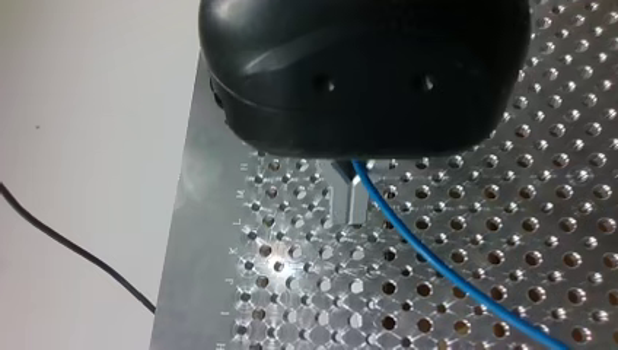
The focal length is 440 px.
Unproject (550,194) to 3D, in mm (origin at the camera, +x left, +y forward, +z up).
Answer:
(-141, 265, -4)

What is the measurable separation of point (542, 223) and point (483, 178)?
0.043m

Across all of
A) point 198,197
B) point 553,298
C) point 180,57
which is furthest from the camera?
point 180,57

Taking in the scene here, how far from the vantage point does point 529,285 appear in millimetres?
253

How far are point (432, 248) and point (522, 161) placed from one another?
0.257ft

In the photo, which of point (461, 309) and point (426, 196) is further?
point (426, 196)

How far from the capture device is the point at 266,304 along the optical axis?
0.930ft

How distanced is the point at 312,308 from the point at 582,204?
172mm

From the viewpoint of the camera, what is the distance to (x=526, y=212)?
0.869ft

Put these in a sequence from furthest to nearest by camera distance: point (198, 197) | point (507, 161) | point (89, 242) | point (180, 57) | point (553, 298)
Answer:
point (180, 57) → point (89, 242) → point (198, 197) → point (507, 161) → point (553, 298)

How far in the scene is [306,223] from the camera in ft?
0.963

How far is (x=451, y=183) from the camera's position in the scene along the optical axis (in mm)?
281

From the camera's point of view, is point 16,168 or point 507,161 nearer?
point 507,161

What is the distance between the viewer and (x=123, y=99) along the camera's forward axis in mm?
377

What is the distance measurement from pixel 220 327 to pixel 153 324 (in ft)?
0.160

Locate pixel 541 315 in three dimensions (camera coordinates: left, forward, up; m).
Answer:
(-0.126, 0.246, -0.070)

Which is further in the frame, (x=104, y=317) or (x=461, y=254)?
(x=104, y=317)

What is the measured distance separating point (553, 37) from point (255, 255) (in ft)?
0.800

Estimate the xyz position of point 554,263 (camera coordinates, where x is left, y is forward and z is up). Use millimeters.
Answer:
(-137, 253, -42)

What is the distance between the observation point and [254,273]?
291 millimetres

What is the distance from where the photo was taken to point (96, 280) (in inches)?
12.91

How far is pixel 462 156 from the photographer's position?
28.4 cm

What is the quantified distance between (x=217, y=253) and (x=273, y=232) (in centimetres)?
4.1
